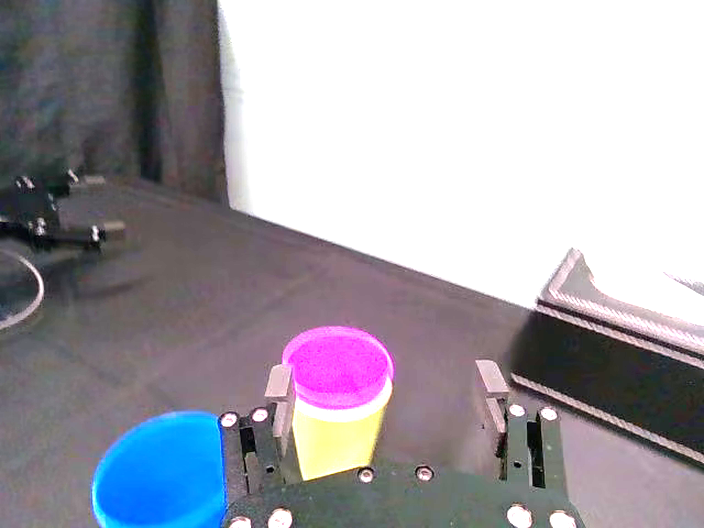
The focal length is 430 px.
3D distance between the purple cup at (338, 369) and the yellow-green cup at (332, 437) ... 2.0 inches
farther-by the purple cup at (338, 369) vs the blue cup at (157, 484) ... 2.1 inches
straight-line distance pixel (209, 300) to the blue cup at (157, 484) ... 10.5 inches
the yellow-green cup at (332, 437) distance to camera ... 9.4 inches
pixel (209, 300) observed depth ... 18.7 inches
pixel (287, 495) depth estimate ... 4.6 inches
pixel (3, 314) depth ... 16.8 inches
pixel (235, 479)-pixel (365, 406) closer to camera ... Pixel (235, 479)
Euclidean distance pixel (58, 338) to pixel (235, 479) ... 14.0 inches
